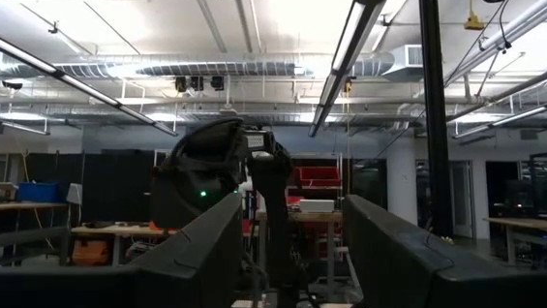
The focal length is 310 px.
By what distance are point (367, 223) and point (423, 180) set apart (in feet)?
16.369

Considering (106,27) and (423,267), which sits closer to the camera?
(423,267)

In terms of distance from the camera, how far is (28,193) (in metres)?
3.560

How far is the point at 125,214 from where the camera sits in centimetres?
393.4

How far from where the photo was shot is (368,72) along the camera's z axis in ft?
11.194

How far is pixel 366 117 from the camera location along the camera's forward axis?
15.360 ft

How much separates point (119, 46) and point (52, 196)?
74.65 inches

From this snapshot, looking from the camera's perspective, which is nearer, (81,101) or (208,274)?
(208,274)

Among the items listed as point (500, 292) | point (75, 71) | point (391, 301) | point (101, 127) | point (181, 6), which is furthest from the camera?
point (101, 127)

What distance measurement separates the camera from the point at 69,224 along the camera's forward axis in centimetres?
365.5

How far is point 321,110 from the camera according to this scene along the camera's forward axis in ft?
14.705

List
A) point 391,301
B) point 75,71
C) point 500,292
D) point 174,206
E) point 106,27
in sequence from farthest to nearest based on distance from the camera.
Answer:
1. point 75,71
2. point 106,27
3. point 174,206
4. point 391,301
5. point 500,292

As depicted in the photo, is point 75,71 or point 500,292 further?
point 75,71

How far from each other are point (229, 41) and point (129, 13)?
100.6 centimetres

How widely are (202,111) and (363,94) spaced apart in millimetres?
2370

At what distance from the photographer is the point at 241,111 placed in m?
4.761

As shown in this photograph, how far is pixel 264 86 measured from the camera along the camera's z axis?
14.396ft

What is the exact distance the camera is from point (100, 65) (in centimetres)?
348.0

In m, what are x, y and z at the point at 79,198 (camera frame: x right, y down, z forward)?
(-2.360, 0.539, 3.774)

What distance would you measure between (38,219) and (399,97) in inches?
186.25

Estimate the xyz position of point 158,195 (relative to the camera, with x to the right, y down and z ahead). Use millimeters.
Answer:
(-119, 43, 322)

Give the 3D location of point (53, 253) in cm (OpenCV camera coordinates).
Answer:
(-258.9, 117.1, 362.8)

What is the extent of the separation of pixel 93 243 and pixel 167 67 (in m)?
2.222
